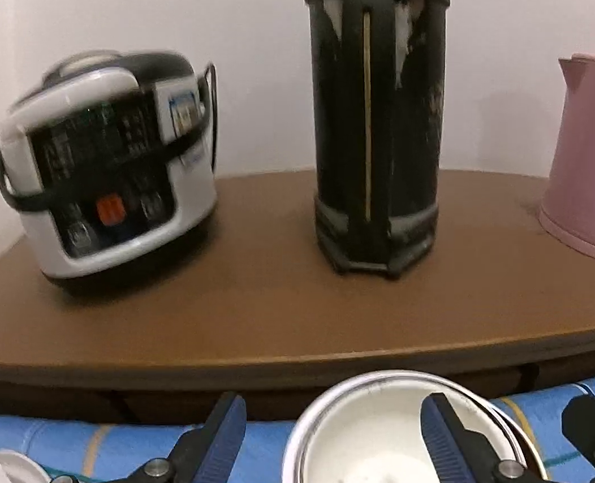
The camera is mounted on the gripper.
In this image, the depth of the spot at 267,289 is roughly 27.7 centimeters.
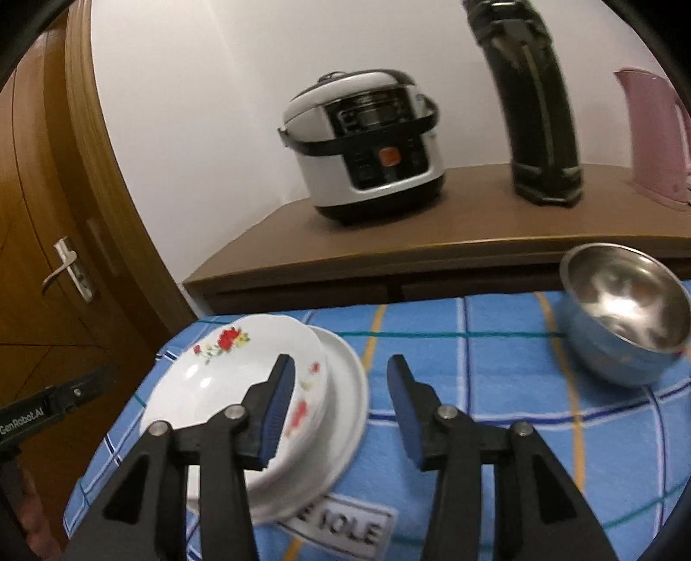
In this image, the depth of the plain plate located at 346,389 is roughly 18.9 centimeters.
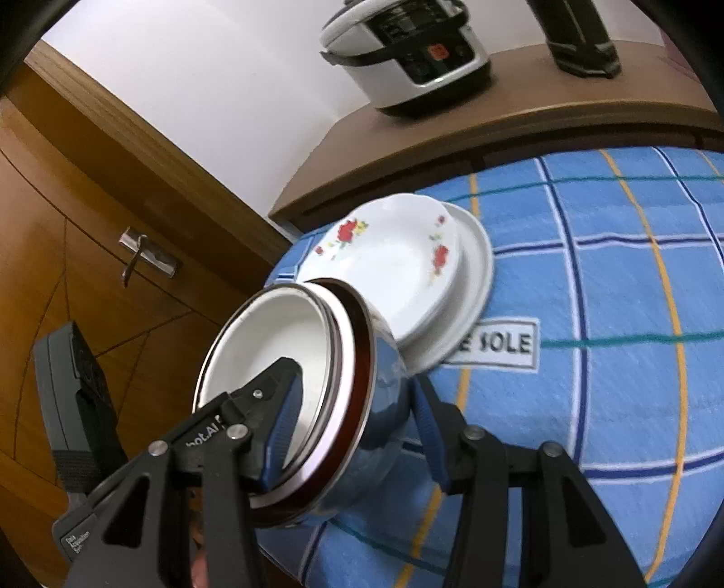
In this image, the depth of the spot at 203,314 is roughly 57.6 centimeters.
